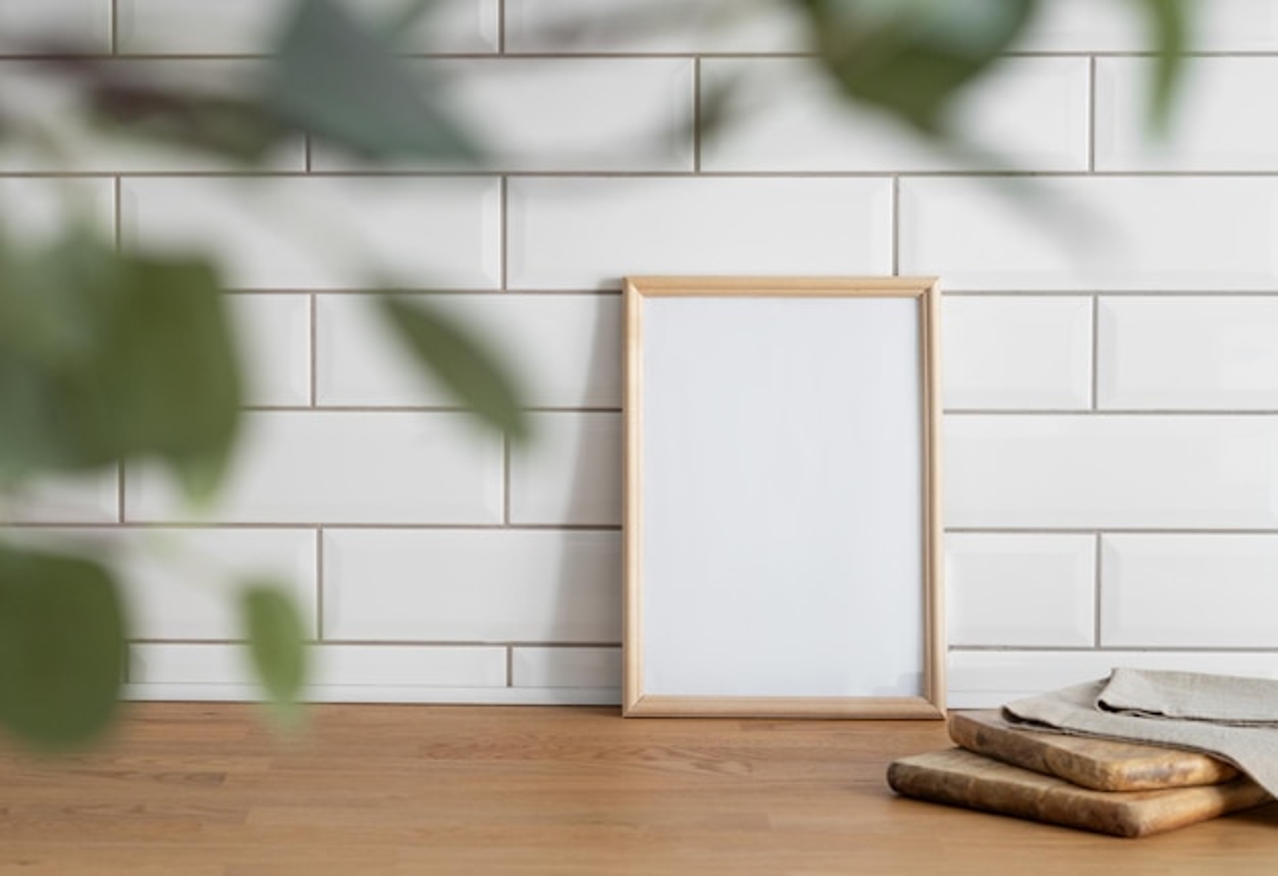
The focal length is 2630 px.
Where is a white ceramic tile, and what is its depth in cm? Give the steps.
Position in the image: (864, 139)
Opposite edges: (705, 135), (1085, 119)
Apparent size = sqrt((1085 - 705)^2 + (135 - 119)^2) = 380 px
Physical size ≈ 28.9 cm
Distance = focal length * physical size / apparent size = 2630 * 28.9 / 380 = 200.0 cm
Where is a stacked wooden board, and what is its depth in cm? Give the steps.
Position in the image: (1072, 781)
Opposite edges: (893, 764), (1268, 797)
Apparent size = sqrt((1268 - 893)^2 + (797 - 764)^2) = 376 px
Physical size ≈ 24.1 cm
Distance = focal length * physical size / apparent size = 2630 * 24.1 / 376 = 168.6 cm
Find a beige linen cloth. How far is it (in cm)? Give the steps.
Position in the image: (1168, 715)
Opposite edges: (1003, 707), (1276, 727)
Apparent size = sqrt((1276 - 1003)^2 + (727 - 707)^2) = 274 px
Physical size ≈ 18.4 cm
Distance = focal length * physical size / apparent size = 2630 * 18.4 / 274 = 176.6 cm
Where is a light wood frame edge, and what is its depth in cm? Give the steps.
Position in the image: (929, 505)
Opposite edges: (770, 280), (795, 713)
Apparent size = sqrt((795 - 770)^2 + (713 - 280)^2) = 434 px
Physical size ≈ 32.6 cm
Distance = focal length * physical size / apparent size = 2630 * 32.6 / 434 = 197.6 cm
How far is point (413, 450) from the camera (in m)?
2.03
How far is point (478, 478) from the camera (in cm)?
202.0
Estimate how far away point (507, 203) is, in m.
2.01
